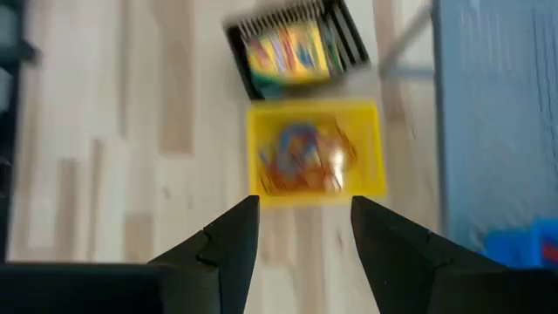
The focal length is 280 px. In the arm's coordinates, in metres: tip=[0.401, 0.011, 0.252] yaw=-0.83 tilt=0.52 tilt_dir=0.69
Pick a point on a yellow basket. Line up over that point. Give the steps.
Yellow basket: at (272, 114)
Spot straight below the gripper: (282, 204)
Offset right in the image ≈ -0.014 m
Offset up in the image ≈ 0.109 m
Image right, in the arm's axes = (cos(yaw), sin(yaw)) = (cos(-0.83), sin(-0.83)) = (0.675, -0.738)
Image up, in the arm's axes = (-sin(yaw), cos(yaw)) = (0.738, 0.675)
Move = offset right × image right + offset up × image up = -0.014 × (0.675, -0.738) + 0.109 × (0.738, 0.675) = (0.071, 0.084) m
Goal = tip + move = (0.401, 0.011) + (0.071, 0.084) = (0.472, 0.095) m
Distance to move = √(0.071² + 0.084²) = 0.110 m
Lined up before the move (within 0.02 m)? 0.110 ≥ 0.02, so no
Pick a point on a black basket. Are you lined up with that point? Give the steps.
Black basket: at (237, 30)
Spot straight below the gripper: (282, 204)
Offset right in the image ≈ -0.060 m
Offset up in the image ≈ 0.219 m
Image right, in the arm's axes = (cos(yaw), sin(yaw)) = (cos(-0.83), sin(-0.83)) = (0.675, -0.738)
Image up, in the arm's axes = (-sin(yaw), cos(yaw)) = (0.738, 0.675)
Move = offset right × image right + offset up × image up = -0.060 × (0.675, -0.738) + 0.219 × (0.738, 0.675) = (0.121, 0.192) m
Goal = tip + move = (0.401, 0.011) + (0.121, 0.192) = (0.522, 0.203) m
Distance to move = √(0.121² + 0.192²) = 0.227 m
Lined up (within 0.02 m)? 0.227 ≥ 0.02, so no
